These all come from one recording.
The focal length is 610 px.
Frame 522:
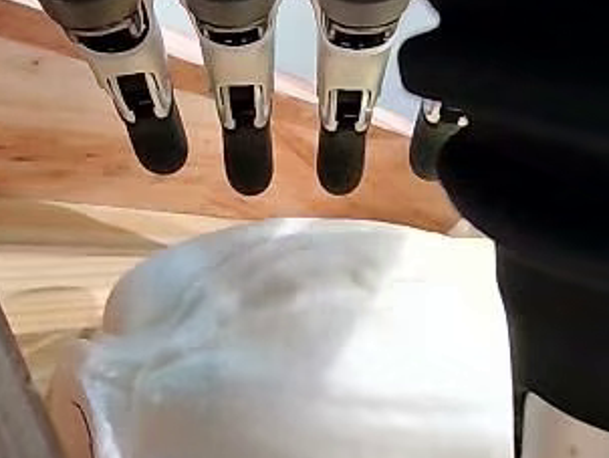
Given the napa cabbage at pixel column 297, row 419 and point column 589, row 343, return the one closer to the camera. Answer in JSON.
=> {"value": "point column 589, row 343"}
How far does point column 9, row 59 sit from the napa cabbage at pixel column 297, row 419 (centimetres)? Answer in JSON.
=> {"value_cm": 13.6}
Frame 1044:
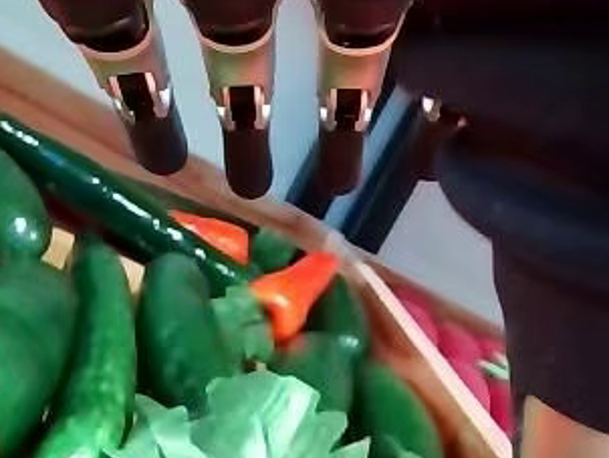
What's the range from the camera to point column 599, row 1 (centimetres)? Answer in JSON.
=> {"value_cm": 5.2}
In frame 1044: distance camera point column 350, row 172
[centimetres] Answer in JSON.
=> {"value_cm": 20.4}
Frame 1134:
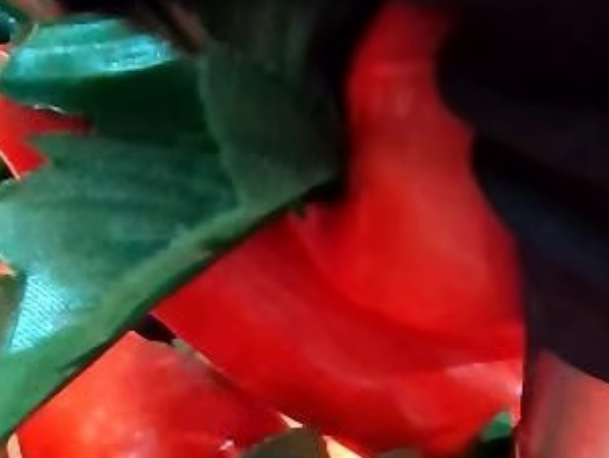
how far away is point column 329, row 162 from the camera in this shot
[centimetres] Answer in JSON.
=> {"value_cm": 9.8}
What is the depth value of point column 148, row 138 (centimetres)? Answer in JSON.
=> {"value_cm": 10.4}
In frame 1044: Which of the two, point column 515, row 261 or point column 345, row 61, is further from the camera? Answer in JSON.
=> {"value": "point column 345, row 61"}
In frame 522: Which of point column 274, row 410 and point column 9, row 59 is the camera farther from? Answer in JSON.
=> {"value": "point column 9, row 59"}
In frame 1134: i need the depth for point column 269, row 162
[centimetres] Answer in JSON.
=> {"value_cm": 9.8}
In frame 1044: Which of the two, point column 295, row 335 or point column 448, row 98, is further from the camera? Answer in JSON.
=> {"value": "point column 295, row 335"}
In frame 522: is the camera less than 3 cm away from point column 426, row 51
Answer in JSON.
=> {"value": false}
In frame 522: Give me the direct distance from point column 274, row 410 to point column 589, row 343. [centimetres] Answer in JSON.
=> {"value_cm": 8.2}
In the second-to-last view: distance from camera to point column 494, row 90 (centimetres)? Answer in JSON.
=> {"value_cm": 6.1}
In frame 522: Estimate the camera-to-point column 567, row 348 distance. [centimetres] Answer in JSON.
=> {"value_cm": 6.4}
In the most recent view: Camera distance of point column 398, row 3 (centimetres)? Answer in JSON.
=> {"value_cm": 7.8}
